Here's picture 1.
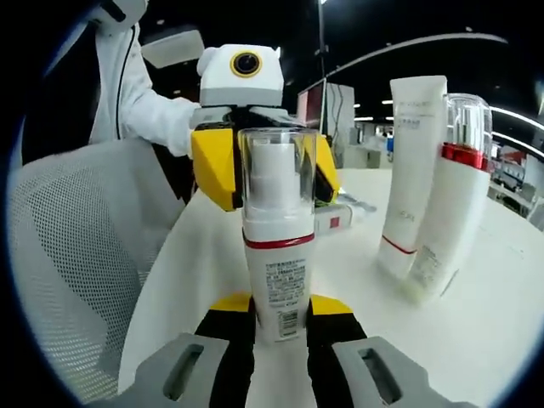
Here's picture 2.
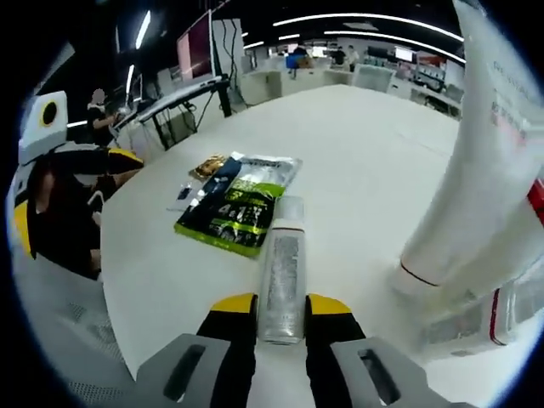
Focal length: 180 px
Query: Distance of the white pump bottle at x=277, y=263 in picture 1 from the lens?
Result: Approx. 6.8 centimetres.
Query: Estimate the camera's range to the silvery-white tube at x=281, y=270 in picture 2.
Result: Approx. 10.9 centimetres.
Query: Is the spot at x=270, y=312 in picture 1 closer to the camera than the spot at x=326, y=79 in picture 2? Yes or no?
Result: Yes.
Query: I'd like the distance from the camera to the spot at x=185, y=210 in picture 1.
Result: Approx. 32.3 centimetres.
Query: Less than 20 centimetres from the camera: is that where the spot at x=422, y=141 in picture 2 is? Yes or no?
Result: No.
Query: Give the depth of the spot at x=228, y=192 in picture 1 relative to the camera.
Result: Approx. 6.0 centimetres.
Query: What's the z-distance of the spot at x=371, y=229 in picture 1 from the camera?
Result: Approx. 23.6 centimetres.
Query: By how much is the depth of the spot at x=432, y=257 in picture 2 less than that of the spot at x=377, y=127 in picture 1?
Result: 419.2 centimetres.
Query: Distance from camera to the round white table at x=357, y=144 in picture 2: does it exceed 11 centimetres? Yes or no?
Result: Yes.
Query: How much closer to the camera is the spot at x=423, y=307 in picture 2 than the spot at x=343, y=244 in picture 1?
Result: 10.8 centimetres.
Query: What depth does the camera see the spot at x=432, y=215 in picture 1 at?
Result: Approx. 10.0 centimetres.
